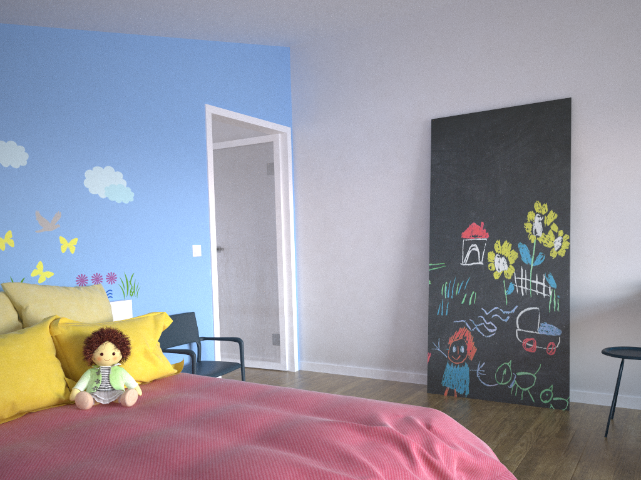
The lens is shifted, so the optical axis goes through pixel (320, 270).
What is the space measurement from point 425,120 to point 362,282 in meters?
1.36

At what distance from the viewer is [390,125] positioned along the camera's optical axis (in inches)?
171

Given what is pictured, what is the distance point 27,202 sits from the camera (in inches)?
113

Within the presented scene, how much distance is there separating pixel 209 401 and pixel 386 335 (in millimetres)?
2379

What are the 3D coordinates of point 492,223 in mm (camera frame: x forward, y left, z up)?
(3838, -1190, 326)

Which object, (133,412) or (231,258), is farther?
(231,258)

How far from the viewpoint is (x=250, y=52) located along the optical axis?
4.36 meters

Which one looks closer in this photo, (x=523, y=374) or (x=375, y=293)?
(x=523, y=374)

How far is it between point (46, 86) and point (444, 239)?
270cm

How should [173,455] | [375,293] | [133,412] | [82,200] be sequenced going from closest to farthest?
[173,455] → [133,412] → [82,200] → [375,293]

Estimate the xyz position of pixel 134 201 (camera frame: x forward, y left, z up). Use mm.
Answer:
(3426, 1151, 426)

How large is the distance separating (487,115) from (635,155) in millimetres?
976

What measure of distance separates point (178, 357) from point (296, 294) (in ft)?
4.68

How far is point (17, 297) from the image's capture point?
2.56 m

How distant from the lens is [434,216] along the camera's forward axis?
407cm

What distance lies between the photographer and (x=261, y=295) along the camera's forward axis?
16.3 ft

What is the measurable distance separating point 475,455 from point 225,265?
353 centimetres

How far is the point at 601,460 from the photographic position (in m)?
2.72

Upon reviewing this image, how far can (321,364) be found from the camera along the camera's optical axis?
15.7 ft

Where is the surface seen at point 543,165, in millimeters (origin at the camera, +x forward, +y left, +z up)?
(3673, -1479, 698)

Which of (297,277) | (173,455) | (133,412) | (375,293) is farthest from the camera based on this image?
(297,277)

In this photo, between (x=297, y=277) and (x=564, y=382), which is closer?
(x=564, y=382)

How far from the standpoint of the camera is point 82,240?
3.13 m
